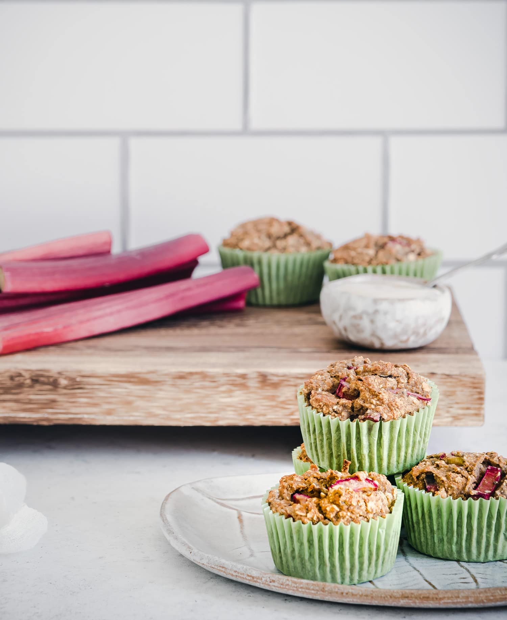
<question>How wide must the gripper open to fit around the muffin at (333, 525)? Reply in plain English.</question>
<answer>It's about 6.3 centimetres across.</answer>
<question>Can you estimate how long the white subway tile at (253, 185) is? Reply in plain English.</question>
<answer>Somewhere around 21.2 centimetres.</answer>
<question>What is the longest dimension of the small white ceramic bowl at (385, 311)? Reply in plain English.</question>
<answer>Looks like 8.2 centimetres.</answer>
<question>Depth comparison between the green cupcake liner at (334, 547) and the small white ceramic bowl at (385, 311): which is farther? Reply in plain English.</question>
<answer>The small white ceramic bowl is further.</answer>
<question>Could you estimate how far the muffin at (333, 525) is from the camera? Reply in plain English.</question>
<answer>Approximately 58.7 centimetres.</answer>
